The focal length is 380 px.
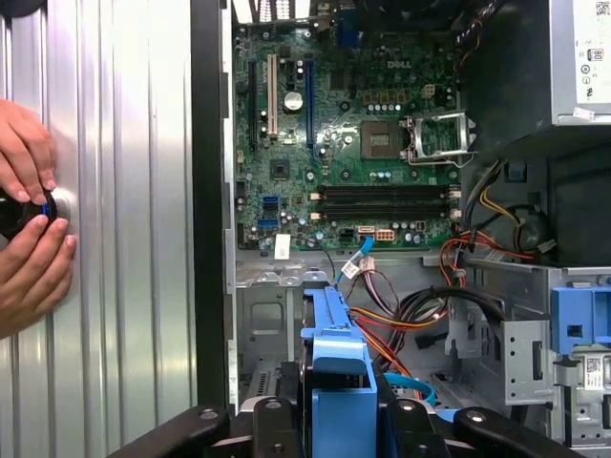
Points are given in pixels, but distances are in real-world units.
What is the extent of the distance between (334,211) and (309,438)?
0.982ft

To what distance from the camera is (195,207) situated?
0.25 meters

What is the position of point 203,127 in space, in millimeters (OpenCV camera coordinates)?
(-68, -72, 252)

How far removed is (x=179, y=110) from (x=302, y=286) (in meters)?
0.27

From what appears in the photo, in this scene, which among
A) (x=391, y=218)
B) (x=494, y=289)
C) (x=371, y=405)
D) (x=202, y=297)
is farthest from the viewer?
(x=391, y=218)

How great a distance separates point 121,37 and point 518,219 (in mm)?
471

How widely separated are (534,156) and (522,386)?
24.0 cm

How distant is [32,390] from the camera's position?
1.370ft

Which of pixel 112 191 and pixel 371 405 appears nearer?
pixel 371 405

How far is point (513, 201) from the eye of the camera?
42.7cm

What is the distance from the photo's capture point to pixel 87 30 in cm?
42.2

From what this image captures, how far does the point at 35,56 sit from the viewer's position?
42.0 centimetres

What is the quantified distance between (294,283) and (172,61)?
31.4cm

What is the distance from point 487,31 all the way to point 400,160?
0.15m

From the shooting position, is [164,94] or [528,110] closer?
[528,110]

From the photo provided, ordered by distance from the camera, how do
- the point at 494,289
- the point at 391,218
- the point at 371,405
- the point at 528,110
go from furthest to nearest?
1. the point at 391,218
2. the point at 494,289
3. the point at 528,110
4. the point at 371,405

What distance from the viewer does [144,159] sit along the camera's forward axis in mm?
425

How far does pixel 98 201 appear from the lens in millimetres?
423

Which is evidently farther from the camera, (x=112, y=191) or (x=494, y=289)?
(x=112, y=191)

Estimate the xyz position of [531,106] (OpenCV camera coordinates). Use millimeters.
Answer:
(180, -102, 298)

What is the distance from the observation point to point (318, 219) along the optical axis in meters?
0.41

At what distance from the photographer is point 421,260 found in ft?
1.40

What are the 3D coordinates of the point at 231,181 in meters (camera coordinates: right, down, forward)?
(-0.051, -0.036, 0.260)
